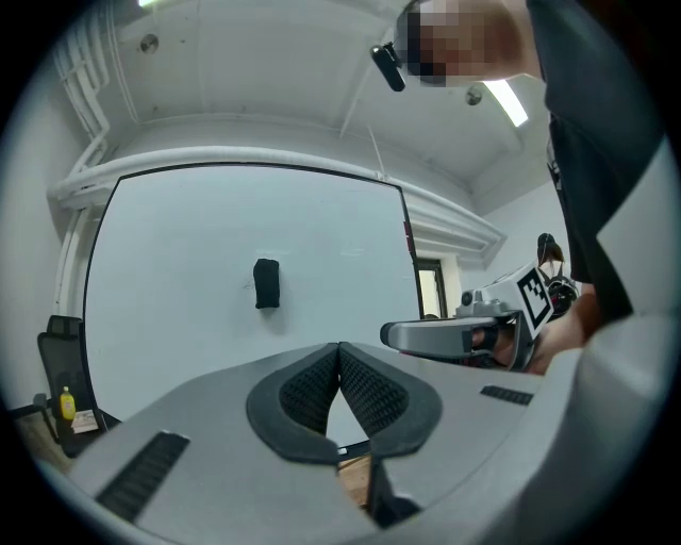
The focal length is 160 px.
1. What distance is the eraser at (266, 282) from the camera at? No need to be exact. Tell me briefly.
The distance from the camera to the eraser at (266, 282) is 35 centimeters.
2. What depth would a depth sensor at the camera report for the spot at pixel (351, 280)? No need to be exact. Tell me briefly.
Relative to the camera, the spot at pixel (351, 280) sits at a depth of 46 centimeters.
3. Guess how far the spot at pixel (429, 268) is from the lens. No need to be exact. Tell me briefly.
Seen from the camera, the spot at pixel (429, 268) lies at a depth of 227 centimeters.
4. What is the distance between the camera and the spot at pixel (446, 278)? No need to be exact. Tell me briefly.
The spot at pixel (446, 278) lies at roughly 218 centimeters from the camera.
